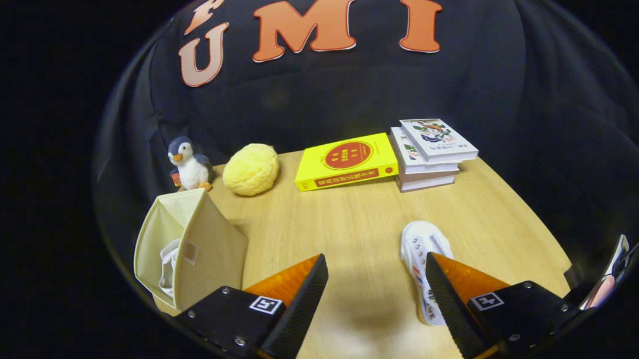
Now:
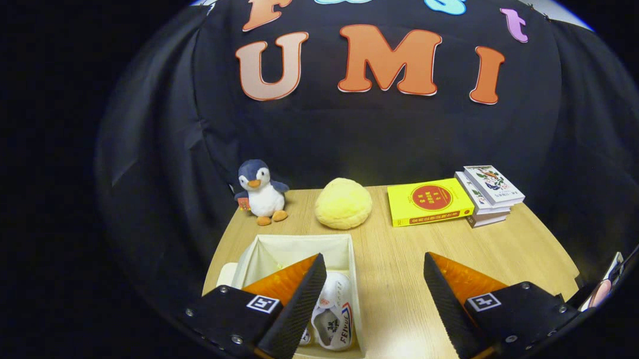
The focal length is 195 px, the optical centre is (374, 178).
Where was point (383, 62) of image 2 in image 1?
[294, 28]
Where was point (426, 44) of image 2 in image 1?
[338, 3]
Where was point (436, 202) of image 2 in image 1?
[350, 160]
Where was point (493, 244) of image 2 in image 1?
[427, 214]
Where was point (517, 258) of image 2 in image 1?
[465, 234]
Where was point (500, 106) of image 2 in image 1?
[445, 55]
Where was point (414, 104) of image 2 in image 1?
[334, 61]
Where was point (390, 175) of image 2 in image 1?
[319, 139]
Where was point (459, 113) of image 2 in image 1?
[391, 63]
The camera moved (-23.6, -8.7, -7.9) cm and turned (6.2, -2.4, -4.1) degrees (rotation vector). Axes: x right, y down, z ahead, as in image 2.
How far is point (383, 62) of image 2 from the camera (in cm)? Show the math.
Same point in image 1: (294, 28)
Lens distortion: too large to triangulate
Depth: about 55.0 cm
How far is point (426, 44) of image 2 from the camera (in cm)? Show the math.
Same point in image 1: (338, 3)
Lens distortion: too large to triangulate
Depth: about 50.4 cm
